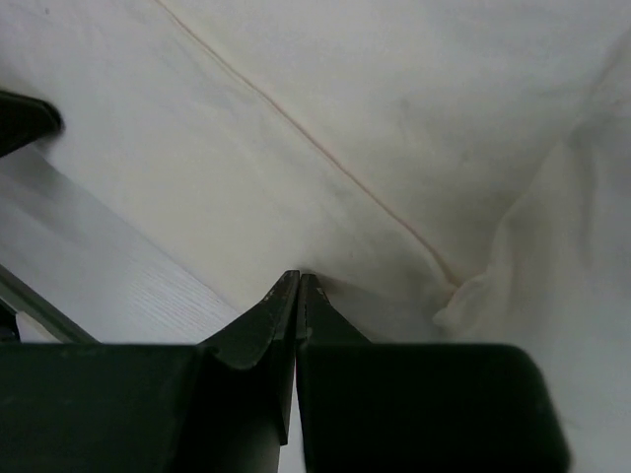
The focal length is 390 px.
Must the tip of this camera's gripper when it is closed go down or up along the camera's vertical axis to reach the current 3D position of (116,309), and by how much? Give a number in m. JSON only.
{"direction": "down", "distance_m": 0.026}

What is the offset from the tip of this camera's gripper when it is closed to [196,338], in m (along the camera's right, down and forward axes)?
(-0.058, 0.036, 0.059)

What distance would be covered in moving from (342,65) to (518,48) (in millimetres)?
48

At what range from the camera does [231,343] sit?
82 millimetres

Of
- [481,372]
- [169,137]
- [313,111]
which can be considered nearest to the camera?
[481,372]

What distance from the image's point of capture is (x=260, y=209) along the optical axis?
0.504 feet

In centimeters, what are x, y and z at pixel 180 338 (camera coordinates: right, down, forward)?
(-7.6, 5.4, 21.7)

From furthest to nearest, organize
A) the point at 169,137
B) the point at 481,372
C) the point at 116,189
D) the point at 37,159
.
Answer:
1. the point at 37,159
2. the point at 116,189
3. the point at 169,137
4. the point at 481,372

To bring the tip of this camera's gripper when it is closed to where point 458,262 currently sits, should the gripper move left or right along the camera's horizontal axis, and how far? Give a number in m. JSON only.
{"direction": "right", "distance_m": 0.051}

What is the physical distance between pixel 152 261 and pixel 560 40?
19.3cm

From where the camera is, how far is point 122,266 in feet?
0.726

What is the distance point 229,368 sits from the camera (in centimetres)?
4.3

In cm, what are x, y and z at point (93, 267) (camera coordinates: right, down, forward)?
(-13.9, 1.6, 23.9)

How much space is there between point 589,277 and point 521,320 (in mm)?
23

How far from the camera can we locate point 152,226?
0.633 ft

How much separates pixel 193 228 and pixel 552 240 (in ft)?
0.465

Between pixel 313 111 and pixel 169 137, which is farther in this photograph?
pixel 169 137

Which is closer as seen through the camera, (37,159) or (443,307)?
(443,307)

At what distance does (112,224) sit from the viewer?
0.211 meters

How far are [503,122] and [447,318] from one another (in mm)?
64

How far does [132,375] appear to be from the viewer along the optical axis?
0.033 m

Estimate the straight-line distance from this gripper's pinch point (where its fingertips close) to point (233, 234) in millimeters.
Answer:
39

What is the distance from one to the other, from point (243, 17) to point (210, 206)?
0.245ft

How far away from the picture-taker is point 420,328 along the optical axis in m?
0.136

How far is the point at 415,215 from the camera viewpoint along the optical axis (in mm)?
122

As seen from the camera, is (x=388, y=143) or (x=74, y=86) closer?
(x=388, y=143)

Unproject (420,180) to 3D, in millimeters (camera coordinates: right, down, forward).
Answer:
(32, -19, 117)
